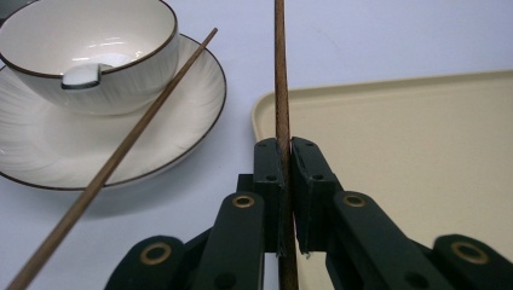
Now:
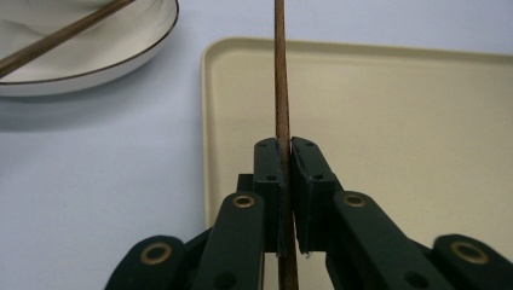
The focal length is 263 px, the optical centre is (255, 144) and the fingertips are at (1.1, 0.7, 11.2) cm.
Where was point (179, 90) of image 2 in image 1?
[237, 150]
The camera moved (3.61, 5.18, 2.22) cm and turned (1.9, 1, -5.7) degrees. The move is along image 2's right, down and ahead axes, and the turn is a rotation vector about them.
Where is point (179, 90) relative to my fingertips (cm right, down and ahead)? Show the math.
Match in image 1: (237, 150)
Lens distortion: small
With the camera's turn undone = (237, 150) rotated by (-1.9, -1, 5.7) degrees = (231, 157)
Parallax in y = 157 - 90 = 67 px
Pixels from centre = 157 - 144 = 13 px
Depth = (focal length * move down - pixels from centre * move ahead) / parallax = (263 * 5.18 - 13 * 2.22) / 67 = (1362.34 - 28.86) / 67 = 1333.48 / 67 = 19.9 cm
Right of the camera = (x - centre x) * depth / focal length = (179 - 255) * 19.9 / 263 = -5.8 cm
Down from the camera = (y - centre y) * depth / focal length = (90 - 144) * 19.9 / 263 = -4.1 cm
From the fingertips = (right, down, depth) - fingertips = (-5.8, -4.1, 19.9) - (1.1, 0.7, 11.2) = (-6.9, -4.8, 8.7) cm
Between the fingers? no
